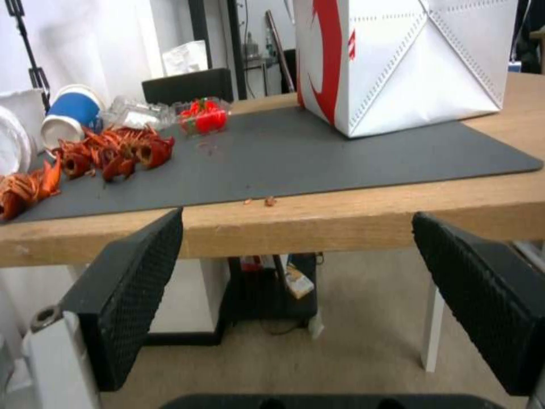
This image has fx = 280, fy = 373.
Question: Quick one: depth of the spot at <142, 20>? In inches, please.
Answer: 30.7

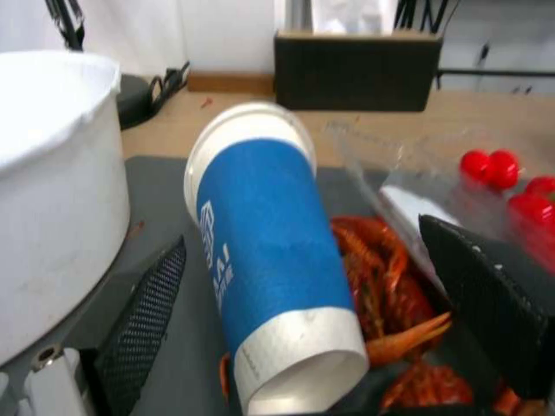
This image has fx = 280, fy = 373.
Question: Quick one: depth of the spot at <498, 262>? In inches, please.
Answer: 3.2

